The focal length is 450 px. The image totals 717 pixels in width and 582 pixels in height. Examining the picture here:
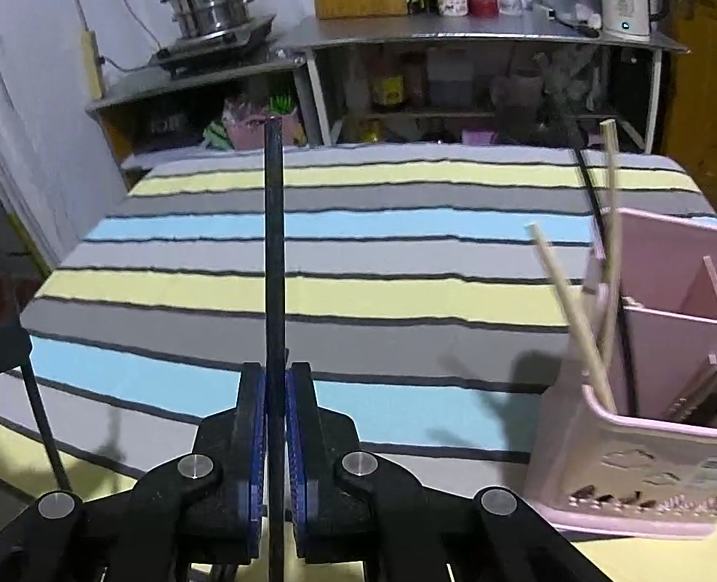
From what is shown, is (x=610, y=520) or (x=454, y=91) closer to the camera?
(x=610, y=520)

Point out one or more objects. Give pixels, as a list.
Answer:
- pink utensil holder (710,437)

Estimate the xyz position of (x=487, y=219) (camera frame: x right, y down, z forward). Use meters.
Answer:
(0.128, -0.067, 0.421)

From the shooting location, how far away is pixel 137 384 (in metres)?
0.315

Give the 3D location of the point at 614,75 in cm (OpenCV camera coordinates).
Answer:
(95.9, -72.4, 127.4)

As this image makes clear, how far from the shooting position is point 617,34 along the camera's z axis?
90.4 centimetres

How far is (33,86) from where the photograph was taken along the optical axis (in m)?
0.931

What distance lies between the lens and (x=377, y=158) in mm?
540

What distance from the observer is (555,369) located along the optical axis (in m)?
0.290

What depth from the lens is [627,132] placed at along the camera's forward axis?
1.225 metres

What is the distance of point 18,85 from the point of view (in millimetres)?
882

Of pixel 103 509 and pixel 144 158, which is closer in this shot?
pixel 103 509

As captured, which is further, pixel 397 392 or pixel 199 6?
pixel 199 6

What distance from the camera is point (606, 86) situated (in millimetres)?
1297

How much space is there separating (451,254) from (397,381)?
0.139 m

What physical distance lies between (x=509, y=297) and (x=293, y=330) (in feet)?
0.567

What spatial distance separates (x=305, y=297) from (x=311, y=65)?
0.943 metres

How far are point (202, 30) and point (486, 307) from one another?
1.261 meters
